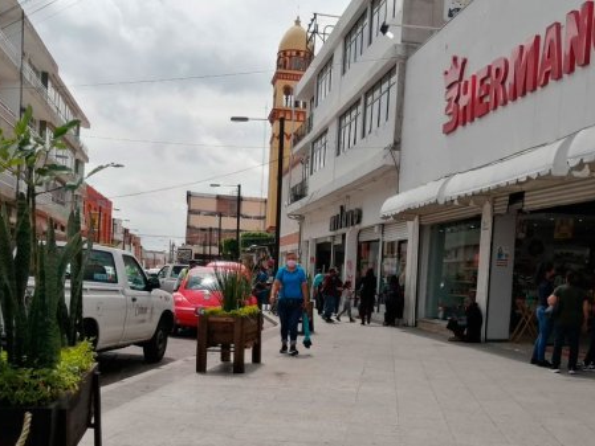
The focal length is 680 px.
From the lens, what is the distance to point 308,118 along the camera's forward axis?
124 feet

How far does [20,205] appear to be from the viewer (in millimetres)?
4036

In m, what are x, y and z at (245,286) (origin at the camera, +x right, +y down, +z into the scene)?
(-0.75, 0.93, 10.07)

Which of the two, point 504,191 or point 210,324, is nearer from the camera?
point 210,324

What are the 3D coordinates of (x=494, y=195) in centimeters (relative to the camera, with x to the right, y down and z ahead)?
(414, -58, 1411)

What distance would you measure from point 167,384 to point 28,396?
16.4 ft

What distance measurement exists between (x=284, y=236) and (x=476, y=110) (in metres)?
33.9

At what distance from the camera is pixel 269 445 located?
546cm

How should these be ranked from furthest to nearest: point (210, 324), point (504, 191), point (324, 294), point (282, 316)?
point (324, 294) > point (504, 191) > point (282, 316) > point (210, 324)

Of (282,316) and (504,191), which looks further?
(504,191)

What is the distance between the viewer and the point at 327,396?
764cm

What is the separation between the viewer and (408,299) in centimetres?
1941

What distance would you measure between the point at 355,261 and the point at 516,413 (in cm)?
1867

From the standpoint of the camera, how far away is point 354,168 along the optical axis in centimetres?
2411

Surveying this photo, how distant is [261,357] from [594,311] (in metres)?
5.19

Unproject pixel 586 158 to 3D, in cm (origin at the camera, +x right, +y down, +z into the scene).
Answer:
(395, -89, 914)

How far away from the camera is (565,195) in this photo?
11948 mm

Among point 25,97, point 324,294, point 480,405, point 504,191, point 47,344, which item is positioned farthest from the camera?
point 25,97

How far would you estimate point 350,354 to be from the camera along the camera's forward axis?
39.3 feet

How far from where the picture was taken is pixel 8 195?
3156 cm

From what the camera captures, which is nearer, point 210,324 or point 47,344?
point 47,344

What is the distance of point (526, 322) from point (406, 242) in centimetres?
622

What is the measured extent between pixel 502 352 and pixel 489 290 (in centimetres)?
208
